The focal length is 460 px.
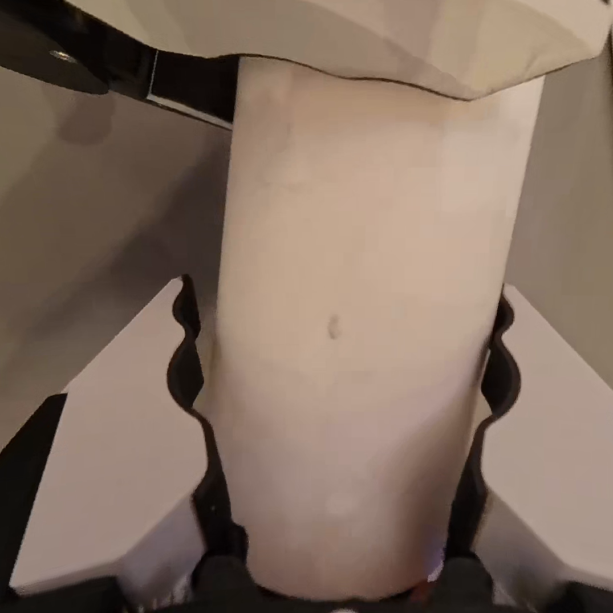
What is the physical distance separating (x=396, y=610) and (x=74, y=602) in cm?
3.9

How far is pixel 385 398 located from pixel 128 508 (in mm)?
51

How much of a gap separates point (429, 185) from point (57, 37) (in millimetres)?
82

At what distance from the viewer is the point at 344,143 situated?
8.7 centimetres

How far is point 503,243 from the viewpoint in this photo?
0.330 ft

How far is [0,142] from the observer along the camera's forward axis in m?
0.234

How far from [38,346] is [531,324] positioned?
0.753 feet

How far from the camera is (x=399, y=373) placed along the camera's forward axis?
94 mm

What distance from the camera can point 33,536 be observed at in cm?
6.5

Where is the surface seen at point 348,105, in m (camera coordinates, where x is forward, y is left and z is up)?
(0.086, -0.008, 0.037)

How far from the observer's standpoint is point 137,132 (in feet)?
0.757

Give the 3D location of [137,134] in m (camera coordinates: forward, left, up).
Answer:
(0.231, 0.079, 0.082)

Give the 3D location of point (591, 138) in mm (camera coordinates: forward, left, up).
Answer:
(221, -143, 84)

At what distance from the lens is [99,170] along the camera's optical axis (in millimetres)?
233

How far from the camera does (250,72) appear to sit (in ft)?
0.324

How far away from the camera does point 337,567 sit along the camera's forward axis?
0.337ft

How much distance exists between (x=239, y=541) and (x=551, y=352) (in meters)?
0.083
